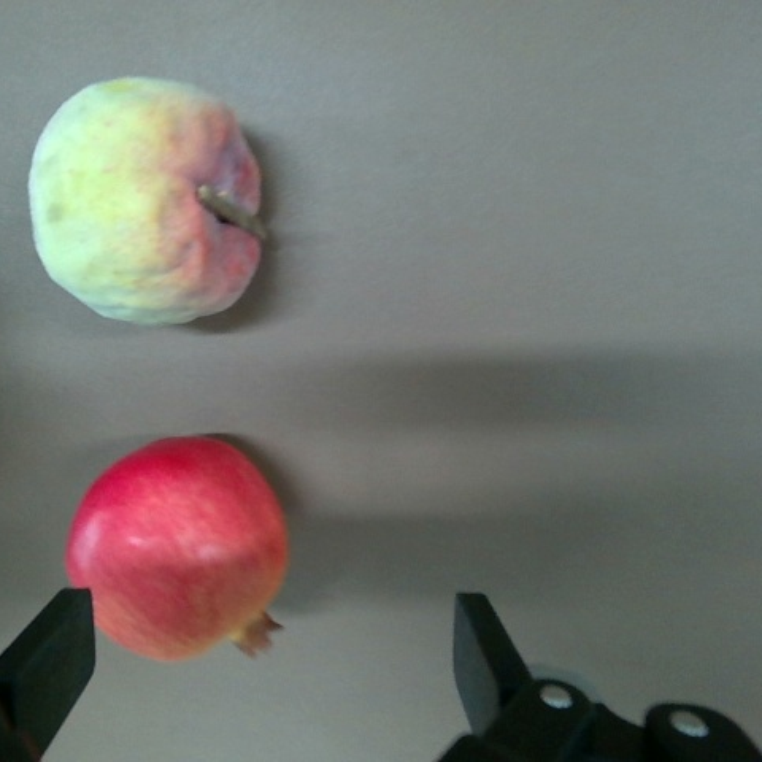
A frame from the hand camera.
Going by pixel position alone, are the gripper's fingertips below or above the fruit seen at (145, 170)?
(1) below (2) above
1
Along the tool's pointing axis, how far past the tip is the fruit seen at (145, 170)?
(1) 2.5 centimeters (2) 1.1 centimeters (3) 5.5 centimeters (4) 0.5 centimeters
1
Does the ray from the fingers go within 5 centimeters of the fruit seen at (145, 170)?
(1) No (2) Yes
1
